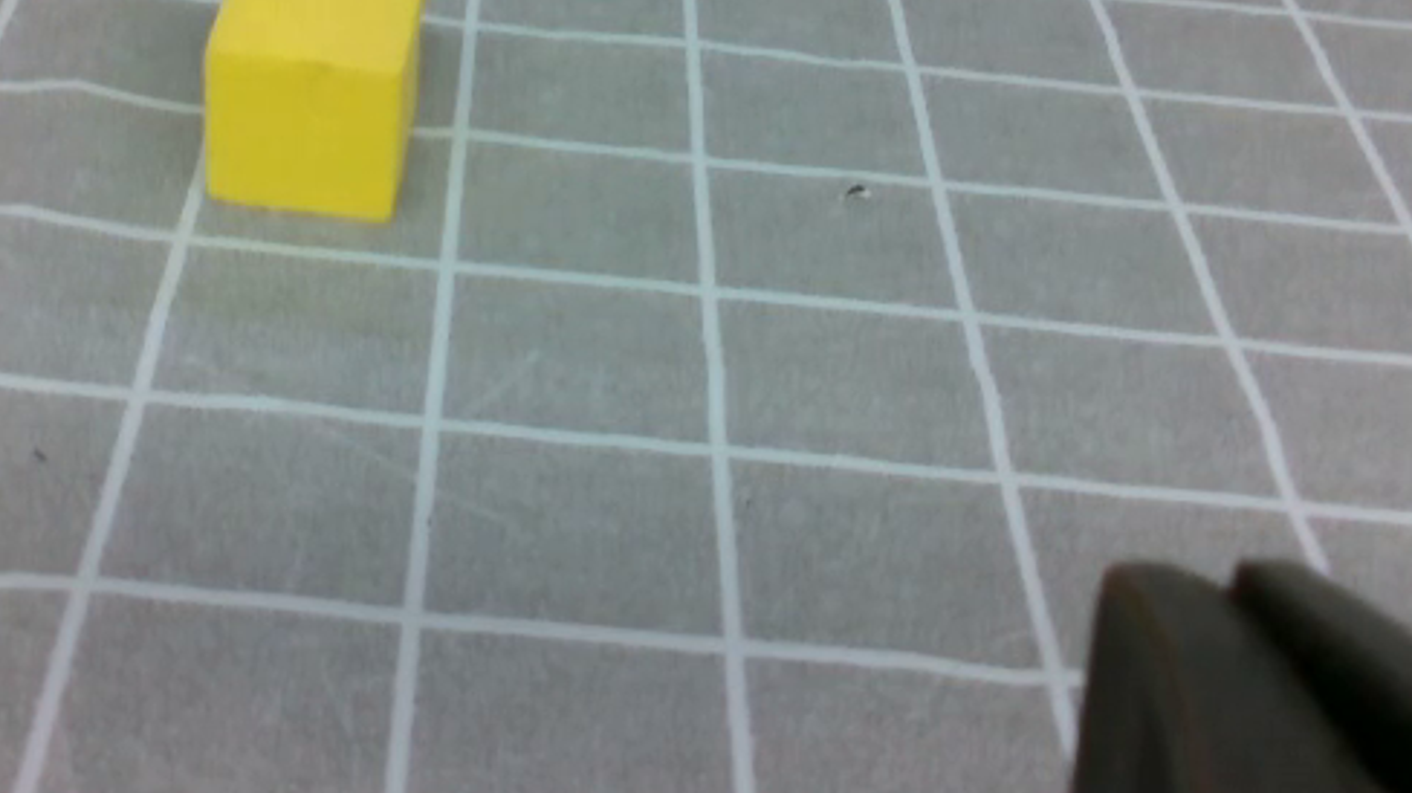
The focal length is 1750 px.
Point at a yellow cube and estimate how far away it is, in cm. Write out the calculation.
Pixel: (313, 44)
Opposite edges: (207, 67), (416, 96)
Apparent size = √((416 - 207)² + (96 - 67)²) = 211 px
Actual size ≈ 3.8 cm
Distance = focal length × actual size / apparent size = 1750 × 3.8 / 211 = 31.5 cm
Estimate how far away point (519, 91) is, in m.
0.371
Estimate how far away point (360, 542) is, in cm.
27.6
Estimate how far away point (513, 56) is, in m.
0.380
